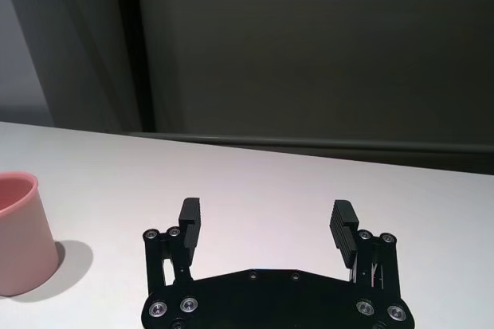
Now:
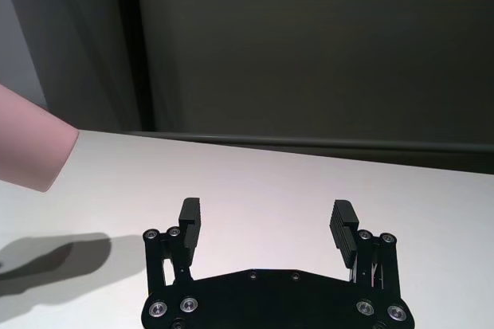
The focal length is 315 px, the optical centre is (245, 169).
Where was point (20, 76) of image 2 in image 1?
[20, 77]
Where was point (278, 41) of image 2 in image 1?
[277, 42]
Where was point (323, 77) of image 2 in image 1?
[322, 78]
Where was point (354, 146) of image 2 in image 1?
[354, 147]
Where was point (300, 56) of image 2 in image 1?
[300, 57]
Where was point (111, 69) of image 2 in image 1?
[110, 70]
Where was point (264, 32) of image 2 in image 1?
[263, 33]
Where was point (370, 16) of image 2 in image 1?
[369, 17]
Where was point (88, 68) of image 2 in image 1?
[87, 68]
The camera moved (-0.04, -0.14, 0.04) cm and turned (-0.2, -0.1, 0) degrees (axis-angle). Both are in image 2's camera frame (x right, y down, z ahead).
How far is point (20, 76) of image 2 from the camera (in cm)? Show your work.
In image 1: (20, 77)
Lens distortion: small
Without the rotation = (20, 77) rotated by (0.2, 0.1, 0) degrees = (21, 76)
Parallax in x = 21 - 20 = 1 px, too small to triangulate
Estimated depth: about 58.8 cm
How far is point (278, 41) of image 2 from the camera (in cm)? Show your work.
In image 1: (277, 42)
Lens distortion: small
Without the rotation = (277, 42) rotated by (0.2, 0.1, 0) degrees = (278, 41)
Parallax in x = 278 - 278 = 0 px, too small to triangulate
Estimated depth: about 82.7 cm
